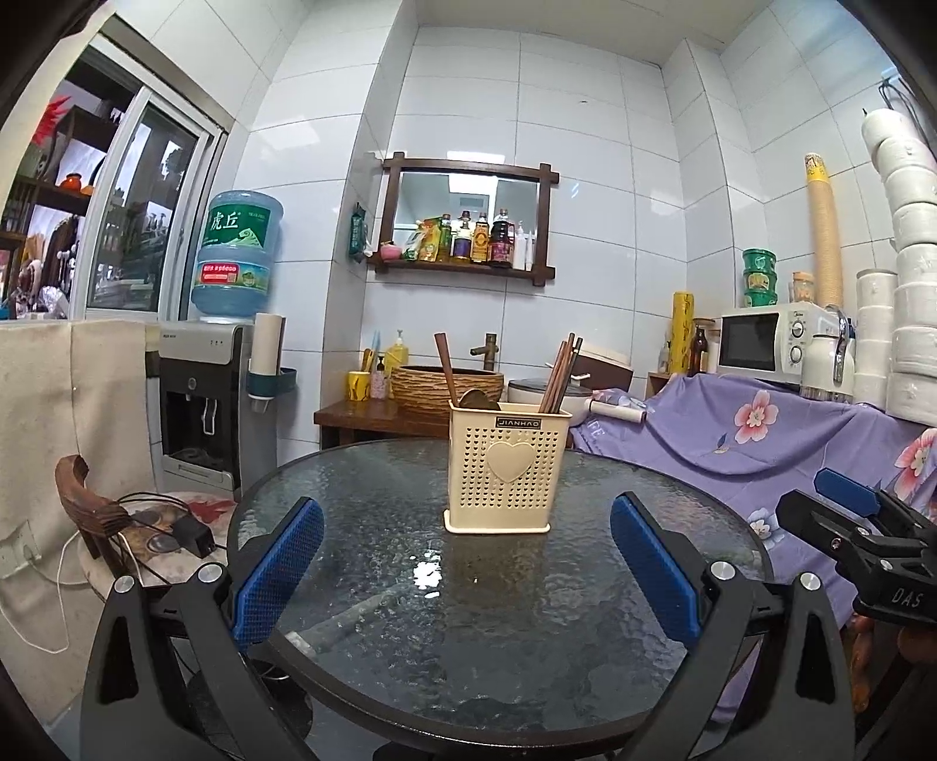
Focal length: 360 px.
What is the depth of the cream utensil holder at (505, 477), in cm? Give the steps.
True span ≈ 13.3 cm
Opposite edges: (448, 465), (559, 472)
Span in the image = √((559 − 448)² + (472 − 465)²) = 111 px
Depth = focal length × true span / span in the image = 360 × 13.3 / 111 = 43.1 cm
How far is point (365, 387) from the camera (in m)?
1.324
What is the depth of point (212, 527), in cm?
46.7
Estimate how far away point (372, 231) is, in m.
1.402
